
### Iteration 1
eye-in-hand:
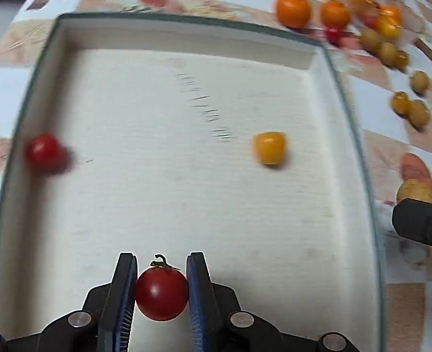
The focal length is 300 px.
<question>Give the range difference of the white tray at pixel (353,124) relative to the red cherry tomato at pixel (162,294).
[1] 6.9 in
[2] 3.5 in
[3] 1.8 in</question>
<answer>2</answer>
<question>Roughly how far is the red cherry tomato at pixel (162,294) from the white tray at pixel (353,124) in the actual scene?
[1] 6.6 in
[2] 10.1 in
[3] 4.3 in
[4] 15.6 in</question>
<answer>1</answer>
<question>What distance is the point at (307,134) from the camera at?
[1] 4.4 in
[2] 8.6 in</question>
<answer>2</answer>
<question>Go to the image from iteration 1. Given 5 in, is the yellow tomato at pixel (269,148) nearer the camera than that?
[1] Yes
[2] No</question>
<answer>2</answer>

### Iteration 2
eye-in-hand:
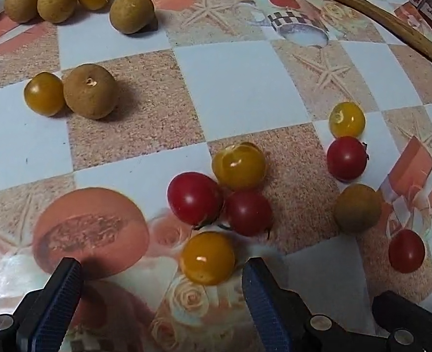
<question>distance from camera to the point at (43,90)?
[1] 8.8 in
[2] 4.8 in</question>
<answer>2</answer>
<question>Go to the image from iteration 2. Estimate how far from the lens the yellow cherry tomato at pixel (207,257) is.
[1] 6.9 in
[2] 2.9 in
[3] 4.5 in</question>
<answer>3</answer>

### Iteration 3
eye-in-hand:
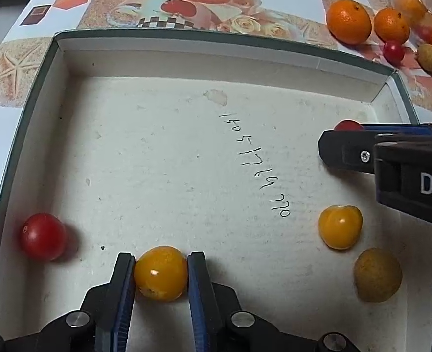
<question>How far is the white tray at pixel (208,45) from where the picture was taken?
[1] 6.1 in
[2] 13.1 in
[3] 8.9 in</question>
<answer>1</answer>
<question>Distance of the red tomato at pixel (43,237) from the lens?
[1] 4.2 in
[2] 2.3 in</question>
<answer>1</answer>
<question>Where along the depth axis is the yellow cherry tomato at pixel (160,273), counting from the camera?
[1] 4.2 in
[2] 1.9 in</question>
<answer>1</answer>
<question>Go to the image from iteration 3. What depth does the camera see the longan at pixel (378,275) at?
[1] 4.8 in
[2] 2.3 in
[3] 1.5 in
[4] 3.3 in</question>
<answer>1</answer>
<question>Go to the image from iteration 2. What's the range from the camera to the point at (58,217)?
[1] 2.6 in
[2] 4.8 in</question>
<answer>2</answer>
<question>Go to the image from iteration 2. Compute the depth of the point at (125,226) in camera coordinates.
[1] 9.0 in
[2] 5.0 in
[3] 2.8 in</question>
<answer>2</answer>
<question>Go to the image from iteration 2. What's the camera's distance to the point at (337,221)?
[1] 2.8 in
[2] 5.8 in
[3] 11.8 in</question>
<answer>2</answer>
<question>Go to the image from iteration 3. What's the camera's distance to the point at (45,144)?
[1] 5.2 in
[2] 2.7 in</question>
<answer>1</answer>
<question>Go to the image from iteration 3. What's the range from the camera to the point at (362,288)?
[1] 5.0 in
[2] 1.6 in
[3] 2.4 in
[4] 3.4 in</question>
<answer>1</answer>
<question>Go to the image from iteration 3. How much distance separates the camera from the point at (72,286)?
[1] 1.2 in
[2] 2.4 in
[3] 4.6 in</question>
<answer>3</answer>
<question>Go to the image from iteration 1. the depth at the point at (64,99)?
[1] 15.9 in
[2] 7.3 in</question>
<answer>2</answer>
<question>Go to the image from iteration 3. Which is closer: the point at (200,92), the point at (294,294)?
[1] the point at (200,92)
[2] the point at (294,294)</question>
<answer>2</answer>
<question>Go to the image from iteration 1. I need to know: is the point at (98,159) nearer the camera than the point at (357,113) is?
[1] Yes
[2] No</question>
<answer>1</answer>
